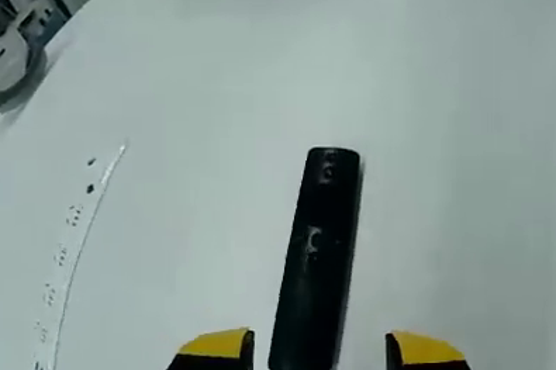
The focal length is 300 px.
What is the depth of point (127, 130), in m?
0.256
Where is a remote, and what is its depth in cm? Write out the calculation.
Position in the image: (318, 259)
Opposite edges: (286, 258), (351, 268)
Span in pixels = √((351 − 286)² + (268 − 258)²) = 66 px
Physical span ≈ 4.0 cm
Depth = focal length × physical span / span in pixels = 300 × 4.0 / 66 = 18.2 cm
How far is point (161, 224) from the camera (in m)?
0.207
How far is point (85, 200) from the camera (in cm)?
22.4
